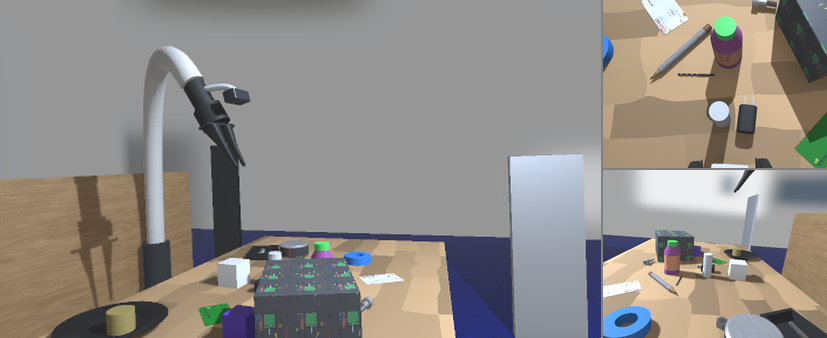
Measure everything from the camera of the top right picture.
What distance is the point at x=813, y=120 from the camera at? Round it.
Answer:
Its depth is about 38 cm.
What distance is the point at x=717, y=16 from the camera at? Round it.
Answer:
Its depth is about 45 cm.
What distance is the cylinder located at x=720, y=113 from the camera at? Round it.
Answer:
Its depth is about 32 cm.
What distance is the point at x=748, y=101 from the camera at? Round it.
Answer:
Its depth is about 40 cm.
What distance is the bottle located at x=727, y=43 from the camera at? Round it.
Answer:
Its depth is about 34 cm.
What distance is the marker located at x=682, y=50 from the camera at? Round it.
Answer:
Its depth is about 43 cm.
